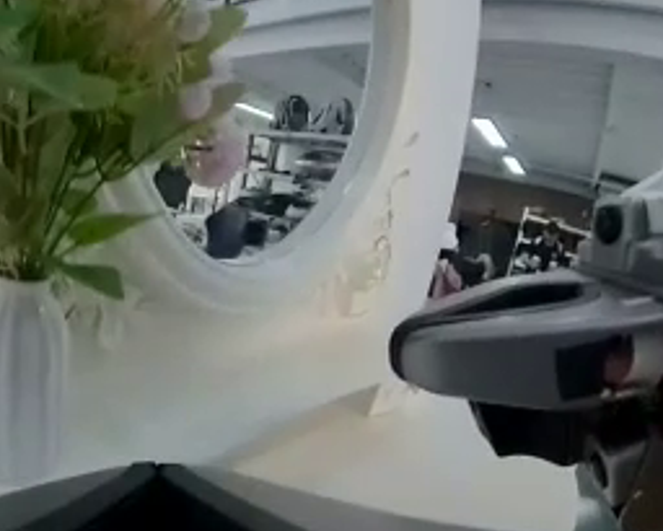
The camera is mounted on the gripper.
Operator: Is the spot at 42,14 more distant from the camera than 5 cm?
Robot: Yes
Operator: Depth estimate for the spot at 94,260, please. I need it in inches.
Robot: 10.2 in
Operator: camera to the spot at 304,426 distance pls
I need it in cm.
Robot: 49.7 cm
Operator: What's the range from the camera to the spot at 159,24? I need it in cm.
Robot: 13.7 cm
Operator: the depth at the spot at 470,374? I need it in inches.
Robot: 5.9 in
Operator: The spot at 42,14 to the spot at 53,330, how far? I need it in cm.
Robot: 14.3 cm
